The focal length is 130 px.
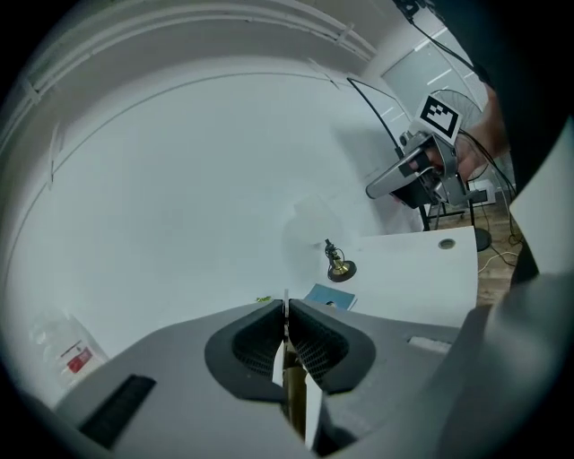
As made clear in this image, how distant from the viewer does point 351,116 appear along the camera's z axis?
1012mm

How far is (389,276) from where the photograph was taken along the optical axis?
428 millimetres

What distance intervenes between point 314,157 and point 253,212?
50.9 centimetres

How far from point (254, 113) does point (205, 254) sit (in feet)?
2.653

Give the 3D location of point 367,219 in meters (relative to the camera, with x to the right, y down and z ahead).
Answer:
(0.567, -0.068, 0.880)

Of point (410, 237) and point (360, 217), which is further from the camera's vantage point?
point (360, 217)

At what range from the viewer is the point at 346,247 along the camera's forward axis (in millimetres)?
767

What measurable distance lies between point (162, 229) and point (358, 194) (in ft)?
3.656

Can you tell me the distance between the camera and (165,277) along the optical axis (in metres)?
0.417

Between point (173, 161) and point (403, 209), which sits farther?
point (403, 209)

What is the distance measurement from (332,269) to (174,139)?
0.997 metres

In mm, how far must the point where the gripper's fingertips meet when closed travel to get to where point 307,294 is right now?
597

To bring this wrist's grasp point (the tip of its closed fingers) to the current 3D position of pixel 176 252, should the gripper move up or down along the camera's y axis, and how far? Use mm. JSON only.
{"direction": "down", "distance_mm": 41}

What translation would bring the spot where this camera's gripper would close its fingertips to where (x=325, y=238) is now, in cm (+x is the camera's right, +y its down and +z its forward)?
(13.9, -1.4, 40.6)

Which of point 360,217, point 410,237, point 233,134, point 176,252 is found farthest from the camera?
point 360,217

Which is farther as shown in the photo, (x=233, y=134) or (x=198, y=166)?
(x=233, y=134)

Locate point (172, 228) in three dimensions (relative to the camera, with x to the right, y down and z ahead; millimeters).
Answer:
(-463, -2, 453)

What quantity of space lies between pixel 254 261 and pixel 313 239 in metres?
0.265

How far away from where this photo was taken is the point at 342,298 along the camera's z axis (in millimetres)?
442

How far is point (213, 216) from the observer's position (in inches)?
20.52

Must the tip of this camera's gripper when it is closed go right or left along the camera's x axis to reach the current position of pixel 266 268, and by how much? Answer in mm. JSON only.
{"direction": "left", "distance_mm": 98}

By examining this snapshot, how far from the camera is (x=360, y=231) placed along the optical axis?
83.3cm

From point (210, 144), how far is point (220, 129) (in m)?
0.112

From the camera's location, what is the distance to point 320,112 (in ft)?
2.794

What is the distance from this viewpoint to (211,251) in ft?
1.647

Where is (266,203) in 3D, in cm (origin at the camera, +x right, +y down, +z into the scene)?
(-9.4, -11.4, 61.3)

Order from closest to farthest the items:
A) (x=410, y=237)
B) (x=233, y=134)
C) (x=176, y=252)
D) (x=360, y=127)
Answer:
(x=176, y=252) < (x=410, y=237) < (x=233, y=134) < (x=360, y=127)
